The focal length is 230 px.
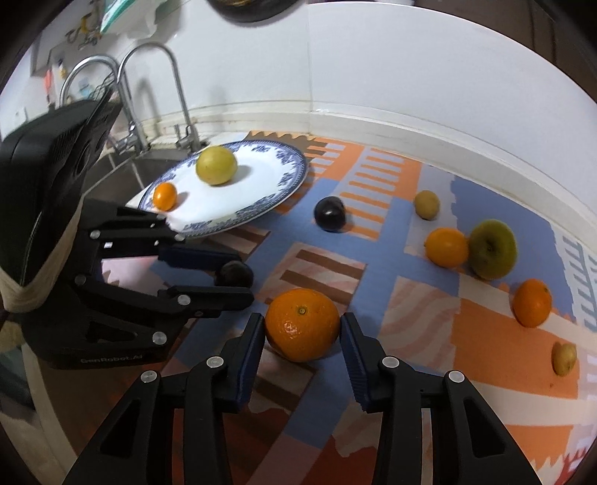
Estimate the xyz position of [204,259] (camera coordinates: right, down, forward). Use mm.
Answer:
(-66, 2, 147)

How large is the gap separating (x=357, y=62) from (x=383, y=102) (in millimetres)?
74

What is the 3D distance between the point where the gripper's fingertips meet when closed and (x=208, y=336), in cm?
6.5

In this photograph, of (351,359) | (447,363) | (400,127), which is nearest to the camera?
(351,359)

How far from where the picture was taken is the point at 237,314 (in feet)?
0.482

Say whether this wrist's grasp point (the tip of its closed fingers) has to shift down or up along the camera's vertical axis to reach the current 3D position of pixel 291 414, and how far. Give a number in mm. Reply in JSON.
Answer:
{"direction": "down", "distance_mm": 49}

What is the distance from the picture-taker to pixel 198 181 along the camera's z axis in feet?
0.880

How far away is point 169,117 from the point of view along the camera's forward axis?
1.556 feet

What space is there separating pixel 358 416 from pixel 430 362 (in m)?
0.055

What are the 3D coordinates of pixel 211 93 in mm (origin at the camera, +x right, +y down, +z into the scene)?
(-197, -356, 378)

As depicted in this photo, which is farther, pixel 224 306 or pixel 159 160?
pixel 159 160

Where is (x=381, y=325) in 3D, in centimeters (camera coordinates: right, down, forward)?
(5.0, 4.4, 13.6)

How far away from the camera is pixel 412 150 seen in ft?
0.944

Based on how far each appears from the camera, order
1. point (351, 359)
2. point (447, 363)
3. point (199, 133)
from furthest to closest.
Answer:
point (199, 133) → point (447, 363) → point (351, 359)

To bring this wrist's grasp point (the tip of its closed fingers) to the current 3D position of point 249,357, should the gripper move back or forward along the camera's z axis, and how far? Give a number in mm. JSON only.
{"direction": "back", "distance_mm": 48}

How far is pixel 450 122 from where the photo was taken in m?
0.237

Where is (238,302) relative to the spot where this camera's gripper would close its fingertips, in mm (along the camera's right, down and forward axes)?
(-41, -8, 10)

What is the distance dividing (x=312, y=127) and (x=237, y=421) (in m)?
0.396

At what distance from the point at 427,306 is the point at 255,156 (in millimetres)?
278

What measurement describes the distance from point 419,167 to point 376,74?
0.496 ft

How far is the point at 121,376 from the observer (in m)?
0.112

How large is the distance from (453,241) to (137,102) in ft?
2.869

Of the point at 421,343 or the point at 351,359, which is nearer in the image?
the point at 351,359

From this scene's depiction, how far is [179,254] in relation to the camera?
5.34 inches

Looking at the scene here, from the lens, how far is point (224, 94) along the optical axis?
37.1cm

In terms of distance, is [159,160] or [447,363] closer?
[447,363]

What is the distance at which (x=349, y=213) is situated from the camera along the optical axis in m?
0.209
